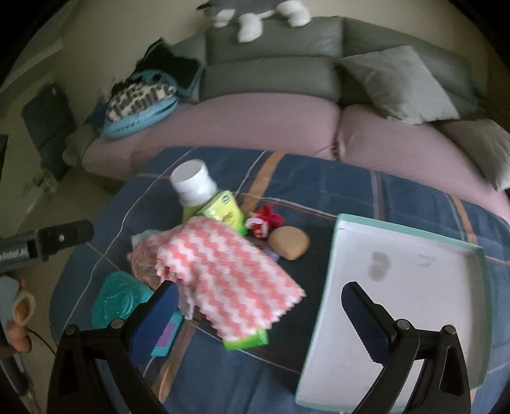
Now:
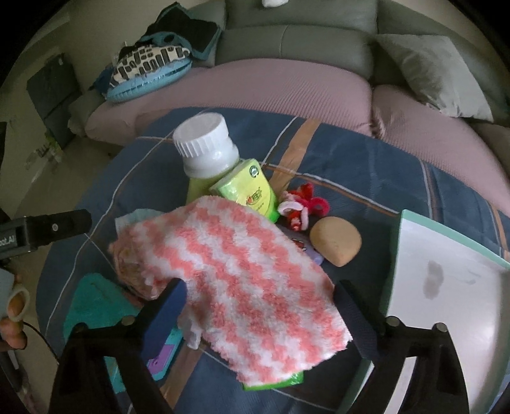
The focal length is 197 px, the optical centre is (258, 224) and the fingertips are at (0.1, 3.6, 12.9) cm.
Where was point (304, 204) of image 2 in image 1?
[264, 219]
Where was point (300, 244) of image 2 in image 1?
[261, 247]
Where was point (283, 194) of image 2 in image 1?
[249, 214]
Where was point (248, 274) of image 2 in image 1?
[226, 268]
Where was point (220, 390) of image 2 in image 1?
[210, 358]
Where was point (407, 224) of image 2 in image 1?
[348, 225]
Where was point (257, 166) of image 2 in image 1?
[229, 195]
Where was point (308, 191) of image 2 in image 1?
[267, 210]
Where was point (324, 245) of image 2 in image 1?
[279, 246]
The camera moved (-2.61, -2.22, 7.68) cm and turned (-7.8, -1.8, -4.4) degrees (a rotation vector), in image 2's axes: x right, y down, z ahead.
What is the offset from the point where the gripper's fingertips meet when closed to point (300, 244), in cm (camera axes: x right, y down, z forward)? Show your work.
Same point in image 1: (261, 247)
Lens distortion: small
Corrected for the turn = (261, 247) rotated by (7.8, 1.8, 4.4) degrees = (266, 221)
Shift in x = 266 − 300 = -34 px
Pixels from centre = 266 − 258 = 8 px
Depth = (focal length × move right − pixels from centre × move ahead) / shift = (197 × (-2.61) − 8 × 7.68) / (-34) = (-514.17 − 61.44) / (-34) = -575.61 / (-34) = 16.9 cm
Right of the camera = (x − centre x) × depth / focal length = (300 − 258) × 16.9 / 197 = 3.6 cm
Down from the camera = (y − centre y) × depth / focal length = (244 − 224) × 16.9 / 197 = 1.7 cm
From the fingertips = (right, down, depth) − fingertips = (3.6, 1.7, 16.9) − (0.1, 3.6, 12.9) = (3.5, -1.9, 4.0) cm
Between the fingers? no
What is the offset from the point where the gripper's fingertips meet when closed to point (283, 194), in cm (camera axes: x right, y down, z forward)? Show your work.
Same point in image 1: (249, 214)
Lens distortion: small
Corrected for the turn = (249, 214) rotated by (7.8, 1.8, 4.4) degrees = (257, 186)
Shift in x = 257 − 283 = -26 px
Pixels from centre = 257 − 258 = -1 px
Depth = (focal length × move right − pixels from centre × move ahead) / shift = (197 × (-2.61) − (-1) × 7.68) / (-26) = (-514.17 − (-7.68)) / (-26) = -506.49 / (-26) = 19.5 cm
Right of the camera = (x − centre x) × depth / focal length = (283 − 258) × 19.5 / 197 = 2.5 cm
Down from the camera = (y − centre y) × depth / focal length = (194 − 224) × 19.5 / 197 = -3.0 cm
From the fingertips = (right, down, depth) − fingertips = (2.5, -3.0, 19.5) − (0.1, 3.6, 12.9) = (2.4, -6.6, 6.6) cm
Between the fingers? no
